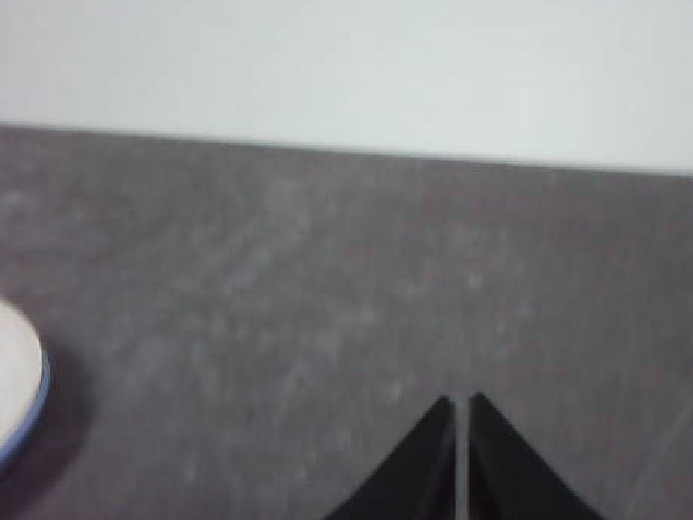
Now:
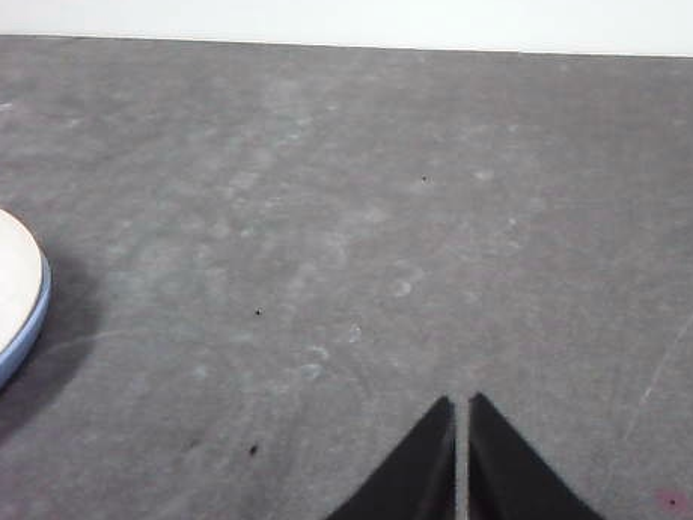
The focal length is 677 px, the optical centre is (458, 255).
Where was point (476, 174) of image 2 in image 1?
[468, 279]
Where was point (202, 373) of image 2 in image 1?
[191, 474]
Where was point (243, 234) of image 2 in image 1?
[239, 333]
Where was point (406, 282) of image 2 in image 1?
[396, 386]
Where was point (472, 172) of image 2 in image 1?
[463, 277]
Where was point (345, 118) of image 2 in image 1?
[343, 220]
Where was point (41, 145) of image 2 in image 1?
[46, 237]
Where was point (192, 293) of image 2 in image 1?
[185, 391]
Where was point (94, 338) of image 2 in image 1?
[86, 435]
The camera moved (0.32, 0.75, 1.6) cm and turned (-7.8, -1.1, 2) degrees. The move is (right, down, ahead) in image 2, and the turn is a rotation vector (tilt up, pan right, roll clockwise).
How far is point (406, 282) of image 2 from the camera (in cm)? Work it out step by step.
In image 1: (396, 386)
Lens distortion: small
Without the rotation = (396, 386) rotated by (7.8, 1.1, -2) degrees = (413, 294)
Parallax in y = 294 − 282 = 12 px
Pixels from centre = 294 − 255 = 39 px
Depth = (focal length × move down − pixels from centre × move ahead) / parallax = (677 × 0.75 − 39 × 1.6) / 12 = (507.75 − 62.4) / 12 = 445.35 / 12 = 37.1 cm
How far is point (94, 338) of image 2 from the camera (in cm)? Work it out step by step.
In image 1: (86, 435)
Lens distortion: small
Without the rotation = (86, 435) rotated by (7.8, 1.1, -2) degrees = (117, 350)
Parallax in x = 117 − 94 = 23 px
Pixels from centre = 117 − 458 = -341 px
Depth = (focal length × move right − pixels from centre × move ahead) / parallax = (677 × 0.32 − (-341) × 1.6) / 23 = (216.64 − (-545.6)) / 23 = 762.24 / 23 = 33.1 cm
